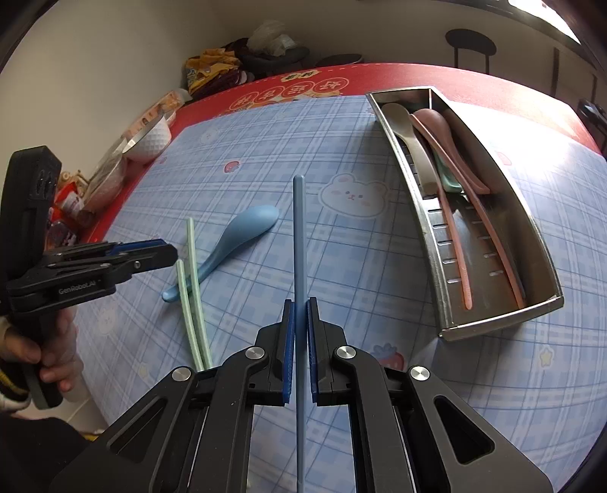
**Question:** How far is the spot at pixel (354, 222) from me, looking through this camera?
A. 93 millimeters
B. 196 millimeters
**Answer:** B

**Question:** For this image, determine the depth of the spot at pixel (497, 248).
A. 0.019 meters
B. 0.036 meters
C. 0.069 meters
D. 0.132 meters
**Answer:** D

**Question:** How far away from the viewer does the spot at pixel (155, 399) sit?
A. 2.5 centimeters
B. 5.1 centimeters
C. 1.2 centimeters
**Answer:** B

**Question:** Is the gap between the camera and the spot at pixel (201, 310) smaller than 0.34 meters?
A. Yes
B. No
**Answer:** A

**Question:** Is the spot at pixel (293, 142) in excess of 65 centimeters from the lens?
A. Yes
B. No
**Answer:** B

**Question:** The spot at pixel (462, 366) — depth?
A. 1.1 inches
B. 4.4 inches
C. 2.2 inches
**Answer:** B

